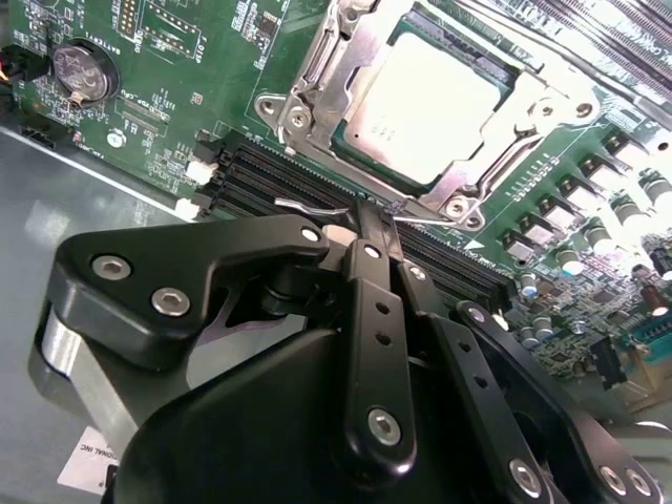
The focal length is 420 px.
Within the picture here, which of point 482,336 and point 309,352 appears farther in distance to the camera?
point 482,336

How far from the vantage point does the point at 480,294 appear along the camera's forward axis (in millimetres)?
194

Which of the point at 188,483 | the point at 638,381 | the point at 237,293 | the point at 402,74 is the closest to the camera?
the point at 188,483

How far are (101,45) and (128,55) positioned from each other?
0.01m

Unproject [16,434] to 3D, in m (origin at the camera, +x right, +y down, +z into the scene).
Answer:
(-0.088, 0.051, 0.113)

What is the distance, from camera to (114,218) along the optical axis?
17.2 cm

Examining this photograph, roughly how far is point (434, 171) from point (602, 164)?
0.187ft

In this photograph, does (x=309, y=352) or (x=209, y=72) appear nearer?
(x=309, y=352)

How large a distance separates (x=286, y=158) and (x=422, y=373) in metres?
0.11

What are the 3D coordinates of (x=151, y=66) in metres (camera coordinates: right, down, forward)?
(-0.067, -0.067, 0.152)

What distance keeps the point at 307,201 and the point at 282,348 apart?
105 mm

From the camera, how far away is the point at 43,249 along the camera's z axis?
15.0 centimetres

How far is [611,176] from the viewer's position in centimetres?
14.4

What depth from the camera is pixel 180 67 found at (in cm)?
15.0

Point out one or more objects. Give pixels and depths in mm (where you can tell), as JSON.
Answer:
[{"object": "thin wire locking lever", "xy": [290, 203]}, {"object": "silver cpu cover", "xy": [314, 88], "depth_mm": 143}, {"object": "coin battery", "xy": [82, 71], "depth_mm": 151}]

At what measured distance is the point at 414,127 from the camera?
143mm

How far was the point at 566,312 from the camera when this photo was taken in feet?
0.65

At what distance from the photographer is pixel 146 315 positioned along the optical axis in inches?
2.66
